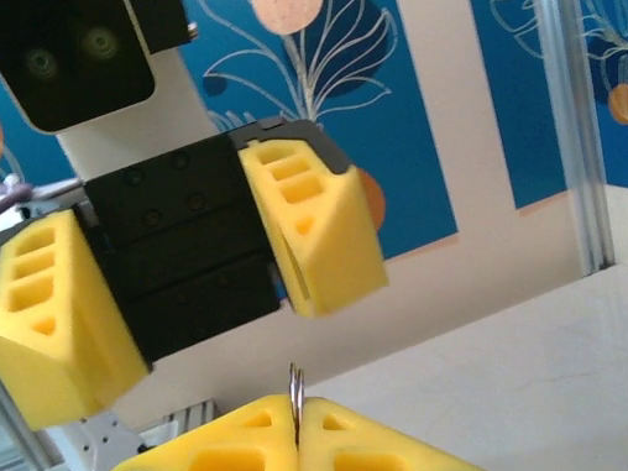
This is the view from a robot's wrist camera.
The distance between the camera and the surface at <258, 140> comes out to 5.8in.
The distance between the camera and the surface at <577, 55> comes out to 30.3in.
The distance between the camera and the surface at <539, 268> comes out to 34.6in.
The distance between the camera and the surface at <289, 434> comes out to 2.9in.
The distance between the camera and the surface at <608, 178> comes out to 31.9in.
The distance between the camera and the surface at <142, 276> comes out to 6.5in.
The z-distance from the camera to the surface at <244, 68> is 28.2in.
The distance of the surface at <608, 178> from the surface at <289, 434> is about 35.1in.
